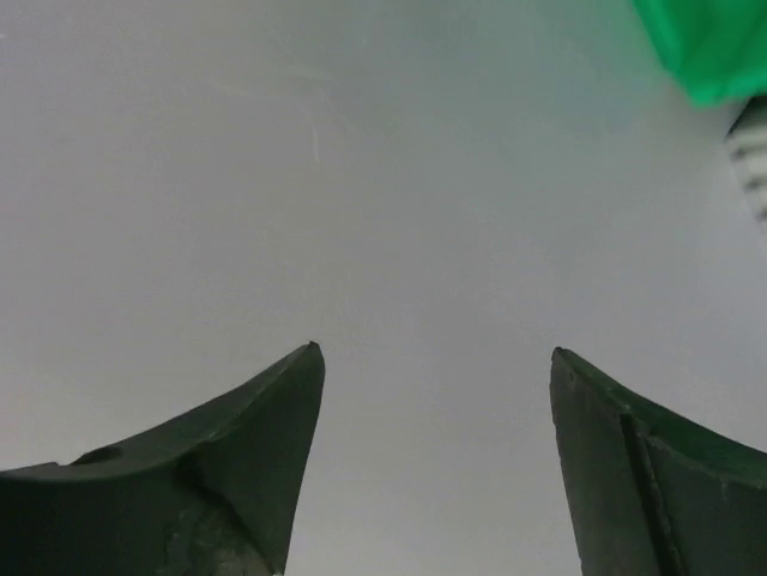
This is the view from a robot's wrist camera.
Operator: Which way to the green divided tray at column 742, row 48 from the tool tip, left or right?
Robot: Right, no doubt.
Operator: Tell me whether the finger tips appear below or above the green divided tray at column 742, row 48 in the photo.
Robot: The finger tips appear below the green divided tray at column 742, row 48 in the photo.
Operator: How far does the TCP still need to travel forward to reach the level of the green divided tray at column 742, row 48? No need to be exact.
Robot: 19 centimeters more.
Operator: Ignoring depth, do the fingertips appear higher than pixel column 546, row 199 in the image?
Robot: No.
